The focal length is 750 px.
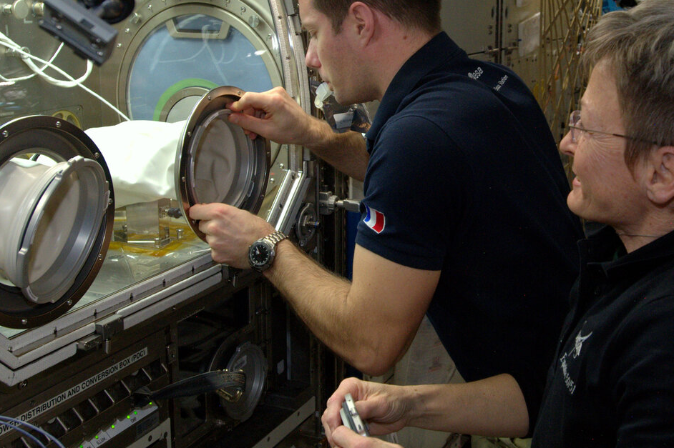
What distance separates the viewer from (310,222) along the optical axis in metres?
3.04

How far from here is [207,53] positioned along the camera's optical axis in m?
3.06

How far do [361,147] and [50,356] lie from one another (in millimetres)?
1322

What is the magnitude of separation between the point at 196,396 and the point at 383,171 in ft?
4.02

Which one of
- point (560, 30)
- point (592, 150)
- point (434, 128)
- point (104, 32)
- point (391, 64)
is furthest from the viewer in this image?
point (560, 30)

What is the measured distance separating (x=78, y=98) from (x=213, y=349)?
107 cm

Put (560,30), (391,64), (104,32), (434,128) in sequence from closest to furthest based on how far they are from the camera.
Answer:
(104,32) < (434,128) < (391,64) < (560,30)

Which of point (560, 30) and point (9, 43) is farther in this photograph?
point (560, 30)

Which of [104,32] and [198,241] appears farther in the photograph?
[198,241]

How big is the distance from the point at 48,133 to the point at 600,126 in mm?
1386

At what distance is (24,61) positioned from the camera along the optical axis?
8.75ft

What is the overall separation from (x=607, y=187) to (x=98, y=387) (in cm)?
155

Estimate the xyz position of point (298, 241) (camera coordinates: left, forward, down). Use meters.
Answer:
(0.14, 3.02, 0.06)

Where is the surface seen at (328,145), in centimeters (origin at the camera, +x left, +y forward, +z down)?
(3, 281, -30)

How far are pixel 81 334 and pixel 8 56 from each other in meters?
1.07

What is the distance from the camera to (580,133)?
4.84ft

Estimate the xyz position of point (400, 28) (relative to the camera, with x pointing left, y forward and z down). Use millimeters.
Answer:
(-192, 2228, -594)

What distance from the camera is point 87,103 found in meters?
3.00

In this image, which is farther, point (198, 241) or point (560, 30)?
point (560, 30)

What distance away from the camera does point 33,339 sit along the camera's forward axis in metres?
2.02

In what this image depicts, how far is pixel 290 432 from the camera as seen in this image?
3.19 meters

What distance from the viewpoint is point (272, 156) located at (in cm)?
309

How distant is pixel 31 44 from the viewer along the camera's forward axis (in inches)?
106
